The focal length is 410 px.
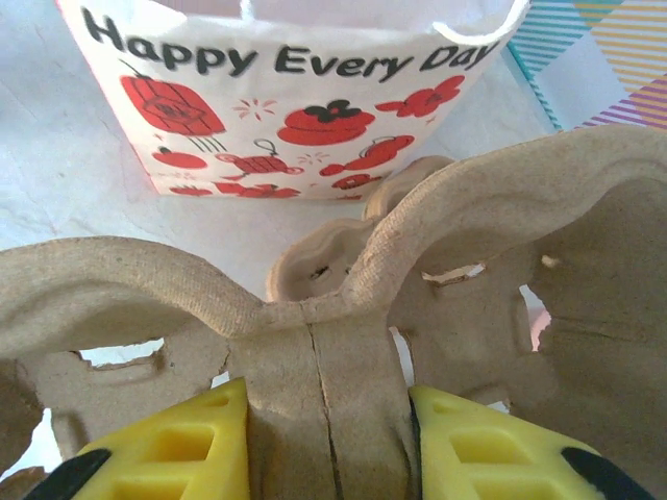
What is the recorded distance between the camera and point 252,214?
1.342 feet

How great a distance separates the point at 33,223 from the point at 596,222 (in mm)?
417

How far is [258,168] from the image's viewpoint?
299mm

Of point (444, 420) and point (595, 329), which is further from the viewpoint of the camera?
point (595, 329)

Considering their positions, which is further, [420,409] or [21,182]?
[21,182]

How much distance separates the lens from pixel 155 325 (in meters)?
0.098

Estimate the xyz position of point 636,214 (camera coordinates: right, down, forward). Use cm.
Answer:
(8.2, -1.0, 10.7)

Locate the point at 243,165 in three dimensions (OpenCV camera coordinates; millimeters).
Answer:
(-61, -62, 294)

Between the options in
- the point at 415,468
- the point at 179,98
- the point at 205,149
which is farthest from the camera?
the point at 205,149

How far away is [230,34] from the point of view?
157mm

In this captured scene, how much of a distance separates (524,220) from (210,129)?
0.635ft

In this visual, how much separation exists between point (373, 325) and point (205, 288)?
0.030 meters

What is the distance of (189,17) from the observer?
0.491 feet

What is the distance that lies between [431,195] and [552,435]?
4.5cm

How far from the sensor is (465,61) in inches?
7.69

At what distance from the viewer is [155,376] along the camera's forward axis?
0.340 ft

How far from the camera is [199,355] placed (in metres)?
0.102

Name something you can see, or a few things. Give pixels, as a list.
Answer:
- moulded cardboard cup carrier (438, 240)
